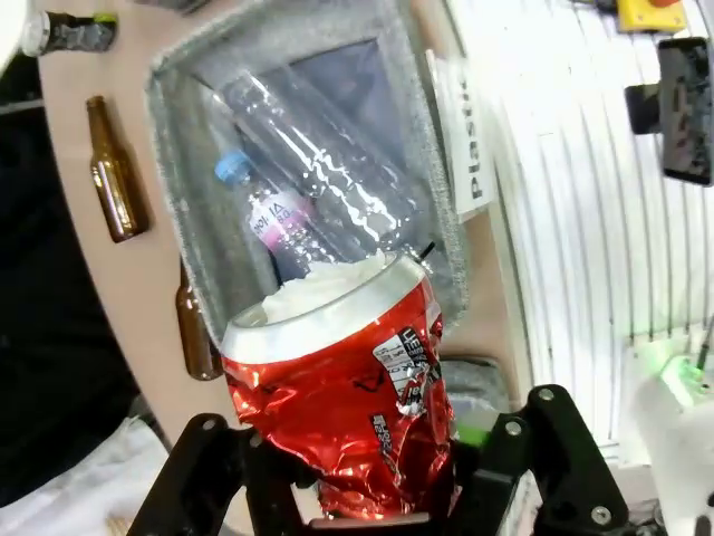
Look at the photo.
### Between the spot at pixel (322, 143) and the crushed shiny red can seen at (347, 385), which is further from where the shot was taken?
The spot at pixel (322, 143).

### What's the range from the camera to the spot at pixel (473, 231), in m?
0.346 m.

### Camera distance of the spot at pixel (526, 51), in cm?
39.1 cm.

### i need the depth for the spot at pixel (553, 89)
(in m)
0.397 m.

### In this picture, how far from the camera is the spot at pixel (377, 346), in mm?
97 mm.

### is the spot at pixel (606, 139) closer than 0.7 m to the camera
Yes.

